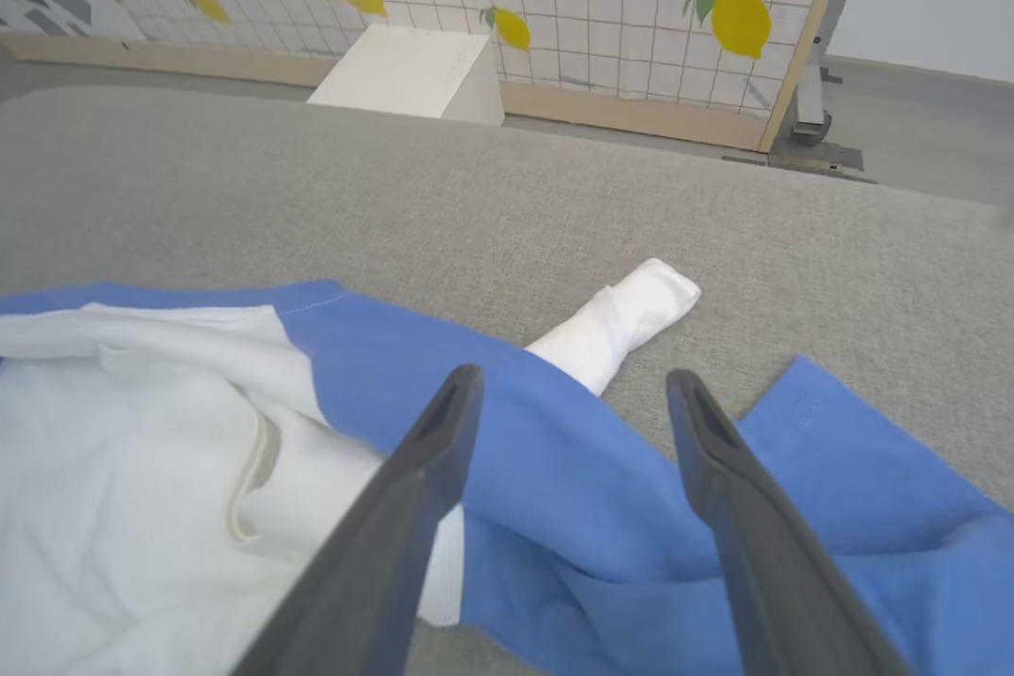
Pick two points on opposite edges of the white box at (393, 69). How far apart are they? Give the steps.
Actual span ≈ 24.4 cm
Opposite edges: (337, 63), (497, 81)
Span in the image = √((497 - 337)² + (81 - 63)²) = 161 px
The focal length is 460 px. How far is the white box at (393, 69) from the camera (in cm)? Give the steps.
Distance from the camera = focal length · actual span / span in the image = 460 · 24.4 / 161 = 69.7 cm
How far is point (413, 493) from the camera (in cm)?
7.5
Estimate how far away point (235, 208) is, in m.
0.261
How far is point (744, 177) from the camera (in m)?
0.267
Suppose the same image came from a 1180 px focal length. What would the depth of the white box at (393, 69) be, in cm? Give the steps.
Distance from the camera = focal length · actual span / span in the image = 1180 · 24.4 / 161 = 178.8 cm
